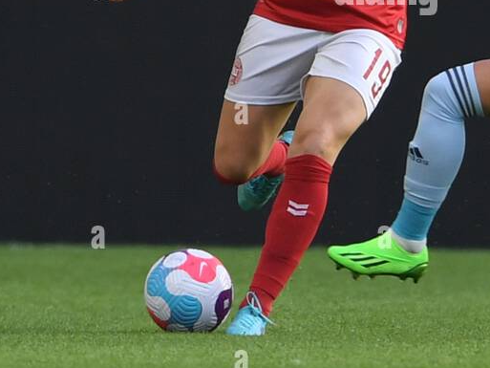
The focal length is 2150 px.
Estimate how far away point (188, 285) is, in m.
7.00
